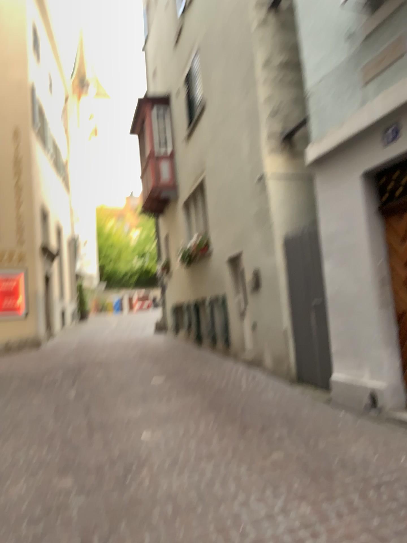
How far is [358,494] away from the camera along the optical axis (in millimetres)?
2939

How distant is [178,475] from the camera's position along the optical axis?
3488 millimetres

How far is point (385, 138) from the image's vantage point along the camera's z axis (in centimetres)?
427

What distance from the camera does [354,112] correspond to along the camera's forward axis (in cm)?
455

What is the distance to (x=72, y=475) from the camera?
3.63 meters

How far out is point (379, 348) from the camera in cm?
445

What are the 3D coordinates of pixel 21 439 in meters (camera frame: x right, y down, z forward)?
(-1.80, 1.66, 4.50)

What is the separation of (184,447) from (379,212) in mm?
2924

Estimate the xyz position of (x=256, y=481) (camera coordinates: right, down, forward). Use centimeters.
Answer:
(37, 150, 325)

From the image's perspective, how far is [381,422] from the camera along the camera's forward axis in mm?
4289

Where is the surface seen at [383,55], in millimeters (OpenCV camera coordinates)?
(1654, -1979, 4219)

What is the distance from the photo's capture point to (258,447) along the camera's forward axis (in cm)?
389

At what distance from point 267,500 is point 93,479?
1.40 metres

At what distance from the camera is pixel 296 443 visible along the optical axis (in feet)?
12.8
